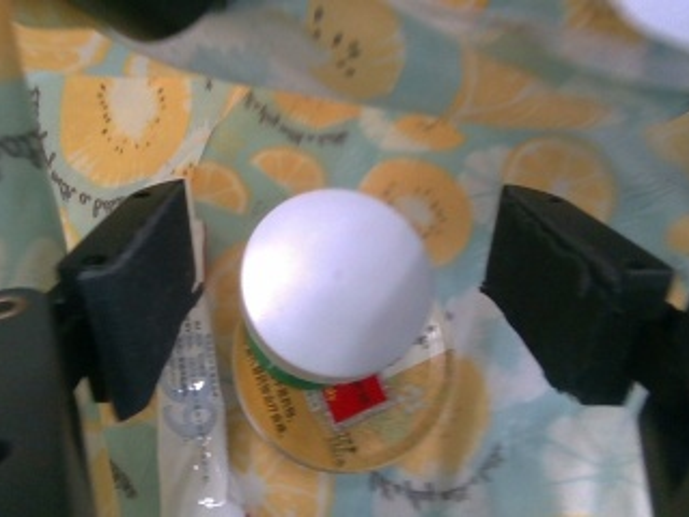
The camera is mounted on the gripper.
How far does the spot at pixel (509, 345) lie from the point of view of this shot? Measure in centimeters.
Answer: 17.9 centimeters.
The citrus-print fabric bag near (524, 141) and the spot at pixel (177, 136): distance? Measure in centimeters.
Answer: 15.0 centimeters.
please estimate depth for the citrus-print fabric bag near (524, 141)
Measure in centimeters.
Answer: 21.3 centimeters.
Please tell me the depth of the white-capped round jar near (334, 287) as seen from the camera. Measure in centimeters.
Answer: 9.5 centimeters.
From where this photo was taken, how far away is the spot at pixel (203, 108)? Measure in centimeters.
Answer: 19.2 centimeters.
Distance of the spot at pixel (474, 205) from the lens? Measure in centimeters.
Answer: 19.8 centimeters.
